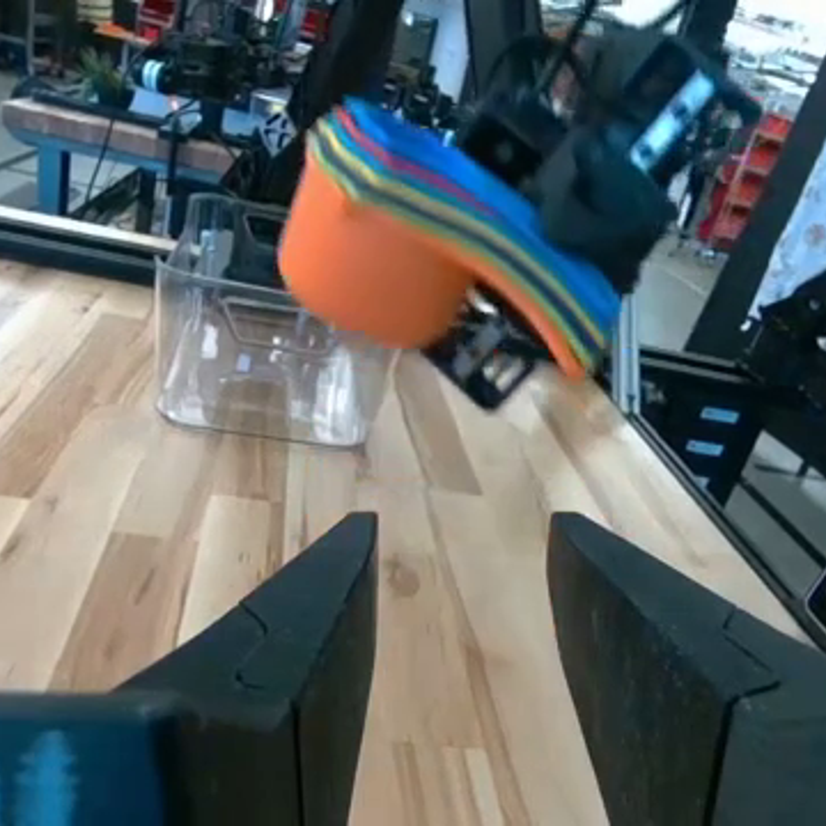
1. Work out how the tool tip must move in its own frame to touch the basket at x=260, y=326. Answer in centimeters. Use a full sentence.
Go 10.5 centimeters to the left, 5.1 centimeters down and 37.0 centimeters forward.
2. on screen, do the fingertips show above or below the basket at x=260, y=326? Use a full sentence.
In the frame, the fingertips are below the basket at x=260, y=326.
